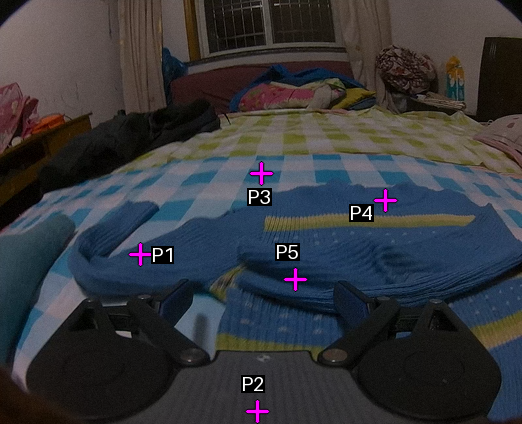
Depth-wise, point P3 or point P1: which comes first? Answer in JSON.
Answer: {"answer": "point P1"}
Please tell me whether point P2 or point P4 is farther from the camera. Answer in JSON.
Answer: {"answer": "point P4"}
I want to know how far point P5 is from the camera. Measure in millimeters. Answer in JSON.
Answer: {"answer_mm": 172}
